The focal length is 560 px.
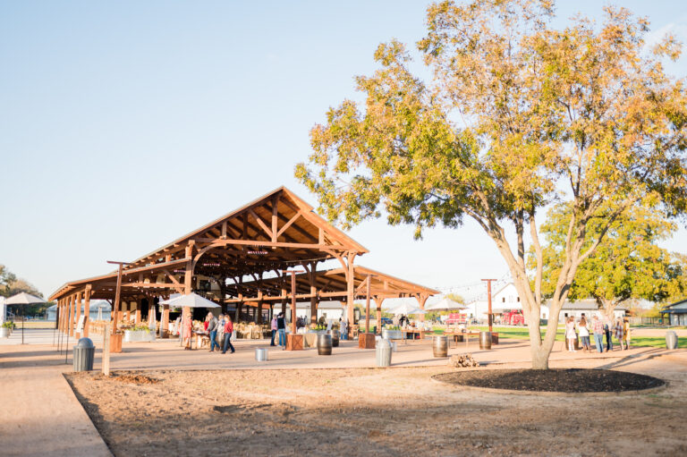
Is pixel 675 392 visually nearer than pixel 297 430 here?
No

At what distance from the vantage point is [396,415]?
315 inches

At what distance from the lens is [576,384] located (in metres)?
11.0

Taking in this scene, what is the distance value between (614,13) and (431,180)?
5.26 metres

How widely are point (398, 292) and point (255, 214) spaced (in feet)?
43.4

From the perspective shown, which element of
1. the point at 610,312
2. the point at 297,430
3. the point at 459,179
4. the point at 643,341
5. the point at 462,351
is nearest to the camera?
the point at 297,430

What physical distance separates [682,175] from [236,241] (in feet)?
57.0

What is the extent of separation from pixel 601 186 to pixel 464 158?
2967 mm

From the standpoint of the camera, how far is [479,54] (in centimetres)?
1287

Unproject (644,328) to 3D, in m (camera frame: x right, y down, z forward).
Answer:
(32.44, 10.80, 60.19)

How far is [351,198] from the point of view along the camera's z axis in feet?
45.6

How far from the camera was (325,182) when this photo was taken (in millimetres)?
14352

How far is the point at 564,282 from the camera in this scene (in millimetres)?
12859

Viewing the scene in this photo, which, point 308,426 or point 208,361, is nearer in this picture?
point 308,426

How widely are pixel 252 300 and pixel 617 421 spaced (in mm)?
32233

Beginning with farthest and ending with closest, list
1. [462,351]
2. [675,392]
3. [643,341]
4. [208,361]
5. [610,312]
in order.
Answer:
1. [610,312]
2. [643,341]
3. [462,351]
4. [208,361]
5. [675,392]

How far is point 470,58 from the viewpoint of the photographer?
12641mm

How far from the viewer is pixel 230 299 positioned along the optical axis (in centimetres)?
4088

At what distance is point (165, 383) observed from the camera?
11.3 meters

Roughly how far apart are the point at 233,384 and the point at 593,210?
8.64 meters

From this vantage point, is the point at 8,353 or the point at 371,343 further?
the point at 371,343

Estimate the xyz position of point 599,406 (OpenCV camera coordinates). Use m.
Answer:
(4.16, 2.89, 9.07)

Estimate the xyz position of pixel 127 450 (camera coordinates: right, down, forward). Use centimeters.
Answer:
(-222, 228, 574)
